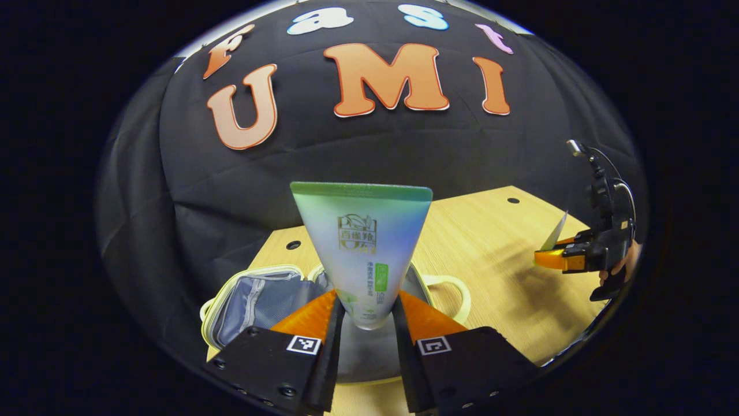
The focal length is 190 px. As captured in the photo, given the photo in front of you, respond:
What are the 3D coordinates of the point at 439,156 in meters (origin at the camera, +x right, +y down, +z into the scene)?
(0.255, -0.219, 0.610)

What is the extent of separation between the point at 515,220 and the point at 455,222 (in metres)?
0.234

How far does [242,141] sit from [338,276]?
64.9 cm

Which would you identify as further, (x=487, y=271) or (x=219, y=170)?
(x=219, y=170)

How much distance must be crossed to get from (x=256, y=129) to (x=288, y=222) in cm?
42.2

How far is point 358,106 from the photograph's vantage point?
477mm

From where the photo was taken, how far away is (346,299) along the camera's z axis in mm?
102

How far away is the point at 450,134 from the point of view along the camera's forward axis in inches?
22.21

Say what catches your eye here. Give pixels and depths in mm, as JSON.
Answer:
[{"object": "large green-and-white tube", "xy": [362, 248], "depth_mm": 71}, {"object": "open yellow case", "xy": [254, 297], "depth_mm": 287}]

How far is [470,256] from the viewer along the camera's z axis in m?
0.405

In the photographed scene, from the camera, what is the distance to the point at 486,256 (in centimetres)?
39.1

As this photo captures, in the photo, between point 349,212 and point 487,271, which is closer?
point 349,212

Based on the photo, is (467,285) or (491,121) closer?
(467,285)

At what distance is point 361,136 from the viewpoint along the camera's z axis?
0.534 m

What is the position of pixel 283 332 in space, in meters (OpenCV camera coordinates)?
(-0.044, 0.071, 0.066)

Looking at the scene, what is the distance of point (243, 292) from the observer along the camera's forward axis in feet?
0.982

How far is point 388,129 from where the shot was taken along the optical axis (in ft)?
1.754

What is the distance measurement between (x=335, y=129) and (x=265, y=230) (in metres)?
0.546
